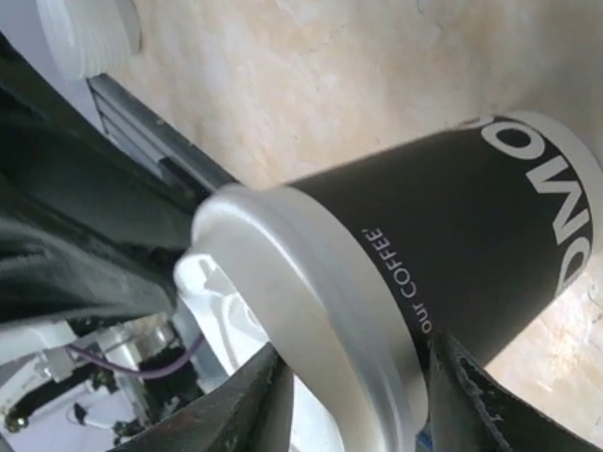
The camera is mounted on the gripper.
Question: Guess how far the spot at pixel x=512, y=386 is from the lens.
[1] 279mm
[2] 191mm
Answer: 1

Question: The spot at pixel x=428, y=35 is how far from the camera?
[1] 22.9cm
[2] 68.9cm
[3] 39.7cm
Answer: 1

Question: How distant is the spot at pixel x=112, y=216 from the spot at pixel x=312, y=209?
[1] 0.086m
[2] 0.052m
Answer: 1

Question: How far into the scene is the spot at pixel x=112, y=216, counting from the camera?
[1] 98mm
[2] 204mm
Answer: 2

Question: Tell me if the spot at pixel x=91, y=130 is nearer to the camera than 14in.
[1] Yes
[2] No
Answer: 1

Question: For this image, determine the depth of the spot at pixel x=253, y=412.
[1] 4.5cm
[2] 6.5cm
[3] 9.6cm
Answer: 3

